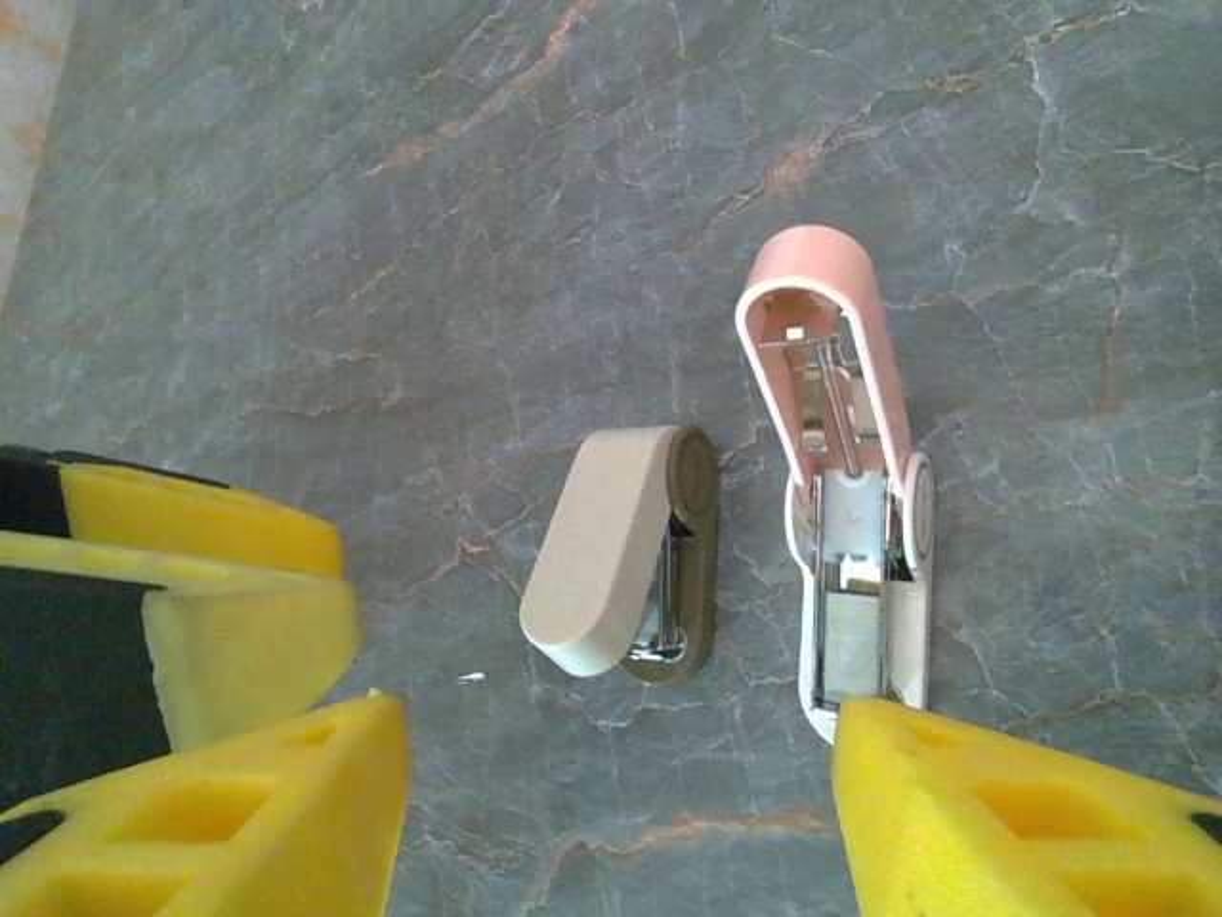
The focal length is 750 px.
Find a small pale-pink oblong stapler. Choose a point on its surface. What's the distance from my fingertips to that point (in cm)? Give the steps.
Where the fingertips would meet: pixel (621, 733), depth ≈ 9.3 cm
Small pale-pink oblong stapler: pixel (860, 491), depth ≈ 16.0 cm
Forward = object depth - fingertip depth = 16.0 - 9.3 = 6.7 cm
Right of the fingertips ≈ 5.1 cm
Down from the fingertips ≈ -2.7 cm
Straight-line distance = √(forward² + right² + down²) = √(6.7² + 5.1² + (-2.7)²) = 8.8 cm
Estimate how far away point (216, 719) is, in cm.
11.1
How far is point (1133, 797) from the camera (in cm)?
6.6
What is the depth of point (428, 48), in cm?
30.1
